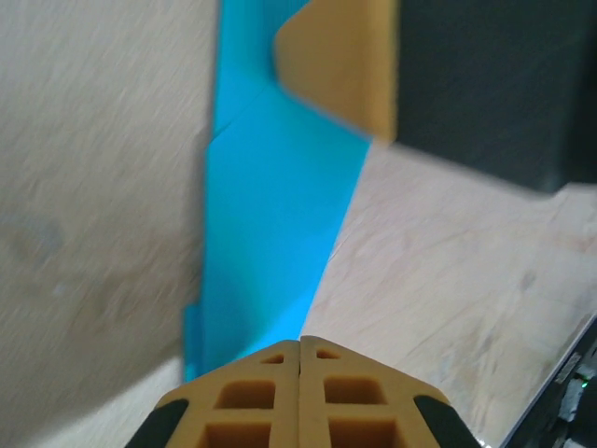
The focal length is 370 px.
What distance is the point at (x=381, y=259) from the camera at in inches?
5.7 in
What distance is the point at (x=221, y=310) from the camera at in inches?
4.1 in
What distance is the point at (x=515, y=226) from the camera at in inches?
8.5 in
What distance is the point at (x=512, y=342) from the camera at in inches?
9.7 in
What distance is the point at (x=519, y=322) from the camera at in inches?
9.7 in
